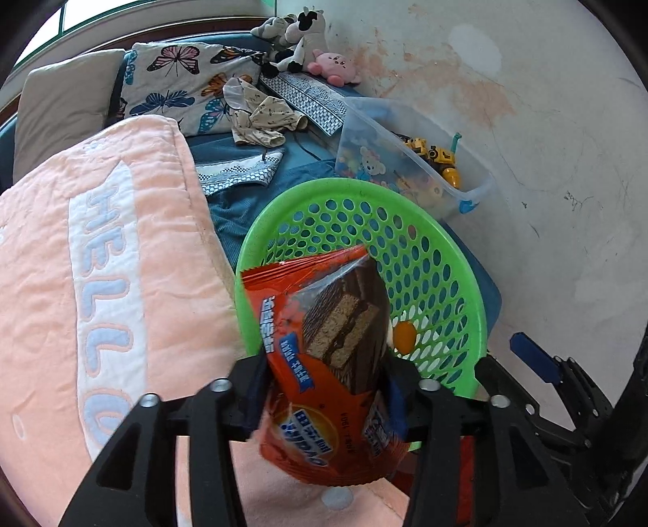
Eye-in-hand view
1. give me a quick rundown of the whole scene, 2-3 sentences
A black gripper holds a packaged snack in front of a green perforated basket on a bed. Pink quilted fabric covers the left side, with pillows and a few stuffed toys further back. A clear plastic bin with a yellow toy in it sits by a scuffed, pale wall.
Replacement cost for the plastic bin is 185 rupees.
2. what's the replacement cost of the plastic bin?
185 rupees
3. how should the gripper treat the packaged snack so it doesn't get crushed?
Light grip, no hard squeezing
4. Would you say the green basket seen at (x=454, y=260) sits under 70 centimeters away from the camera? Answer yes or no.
yes
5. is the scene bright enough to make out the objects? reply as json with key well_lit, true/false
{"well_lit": true}
